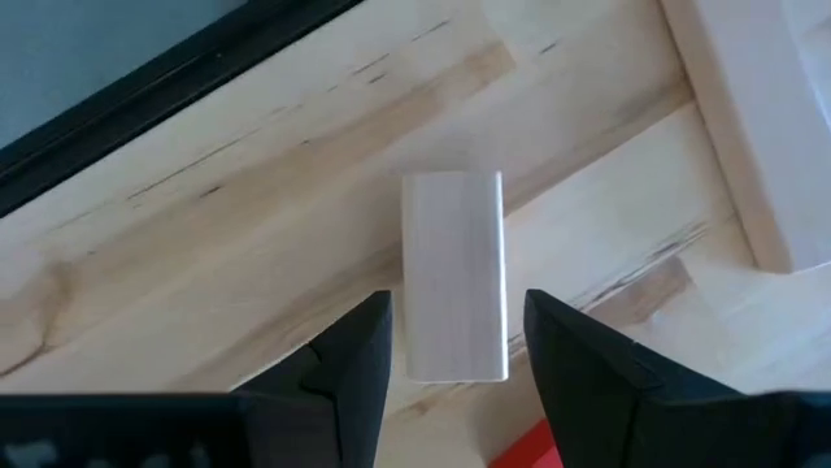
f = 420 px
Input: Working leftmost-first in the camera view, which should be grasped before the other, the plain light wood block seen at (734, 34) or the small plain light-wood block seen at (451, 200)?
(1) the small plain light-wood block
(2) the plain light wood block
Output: (1)
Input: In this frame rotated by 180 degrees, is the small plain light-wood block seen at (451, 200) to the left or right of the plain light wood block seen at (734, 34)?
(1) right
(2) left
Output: (1)
